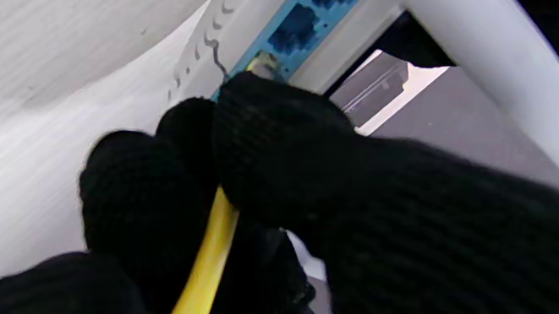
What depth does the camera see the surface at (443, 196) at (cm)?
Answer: 5.8 cm.
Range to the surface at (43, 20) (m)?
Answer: 0.146 m.
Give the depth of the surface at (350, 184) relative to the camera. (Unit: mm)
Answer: 65 mm.
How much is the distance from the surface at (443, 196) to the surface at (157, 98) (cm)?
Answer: 22.8 cm.
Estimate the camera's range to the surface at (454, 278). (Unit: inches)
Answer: 2.1 in.
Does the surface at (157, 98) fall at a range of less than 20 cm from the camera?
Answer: No.
